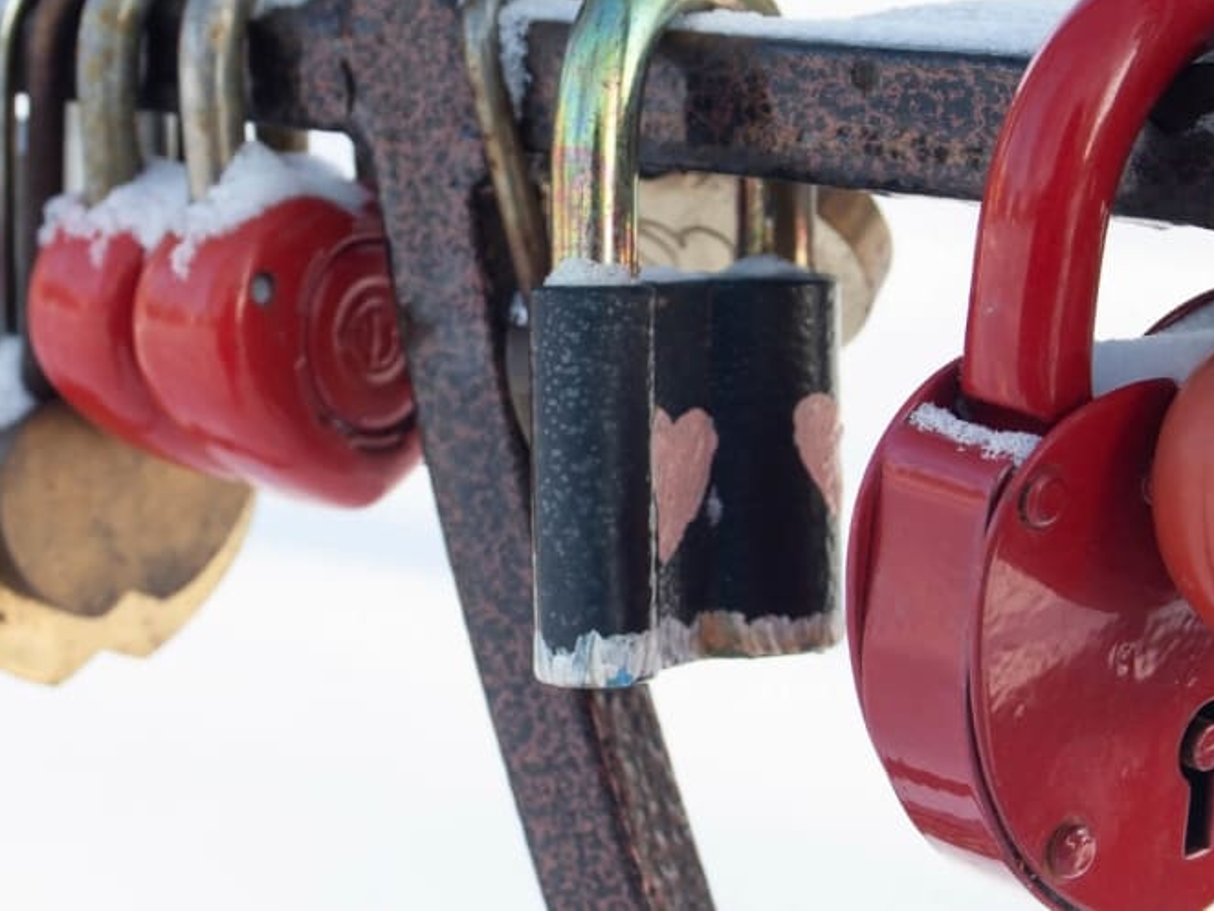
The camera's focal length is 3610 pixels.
which is deeper the padlock @ (664, 387) or the heart-shaped padlock @ (272, 286)
Use a full sentence. -> Comparing the padlock @ (664, 387) with the heart-shaped padlock @ (272, 286), the object at greater depth is the heart-shaped padlock.
Estimate the distance that separates the padlock shackle @ (1093, 151) and the padlock body @ (593, 482). Measure in mm. Use a full sentence. -> The vector from the padlock shackle @ (1093, 151) to the padlock body @ (593, 482) has a length of 88 mm.
Along the viewing direction, how far away is the padlock body @ (593, 482) in mm? Use a full sentence. -> Measured from the camera, the padlock body @ (593, 482) is 457 mm away.
